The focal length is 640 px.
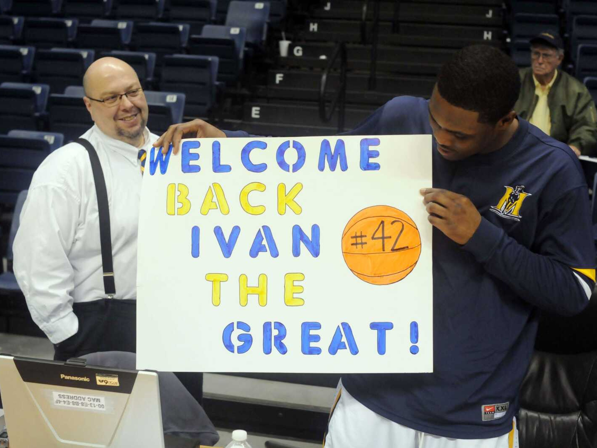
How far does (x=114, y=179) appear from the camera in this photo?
6.81 feet

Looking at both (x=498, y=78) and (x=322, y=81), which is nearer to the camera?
(x=498, y=78)

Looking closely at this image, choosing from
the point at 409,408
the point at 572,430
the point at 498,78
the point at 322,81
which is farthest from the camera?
the point at 322,81

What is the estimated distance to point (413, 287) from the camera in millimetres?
1426

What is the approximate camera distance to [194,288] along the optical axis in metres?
1.52

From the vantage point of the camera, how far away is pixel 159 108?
5112 millimetres

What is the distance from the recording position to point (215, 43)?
6.70 m

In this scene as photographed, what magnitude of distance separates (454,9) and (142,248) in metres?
7.33

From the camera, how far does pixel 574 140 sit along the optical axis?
449 centimetres

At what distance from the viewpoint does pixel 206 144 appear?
1.57 m

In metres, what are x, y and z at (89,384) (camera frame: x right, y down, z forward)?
(-0.42, 0.32, 1.30)

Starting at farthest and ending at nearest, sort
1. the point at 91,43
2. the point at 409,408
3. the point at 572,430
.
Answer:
the point at 91,43
the point at 572,430
the point at 409,408

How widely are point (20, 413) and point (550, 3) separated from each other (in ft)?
25.4

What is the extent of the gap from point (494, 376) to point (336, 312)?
0.37 m

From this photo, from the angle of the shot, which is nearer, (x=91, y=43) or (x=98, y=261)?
(x=98, y=261)

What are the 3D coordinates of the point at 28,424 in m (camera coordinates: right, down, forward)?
(-0.57, 0.42, 1.37)

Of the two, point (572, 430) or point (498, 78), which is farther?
point (572, 430)

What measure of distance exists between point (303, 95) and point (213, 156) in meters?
5.46

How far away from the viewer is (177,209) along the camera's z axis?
60.7 inches

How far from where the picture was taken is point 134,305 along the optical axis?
6.92ft

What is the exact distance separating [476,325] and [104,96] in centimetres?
138

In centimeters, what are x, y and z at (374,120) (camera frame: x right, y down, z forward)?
(17, -24, 148)

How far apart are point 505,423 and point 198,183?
0.88 metres
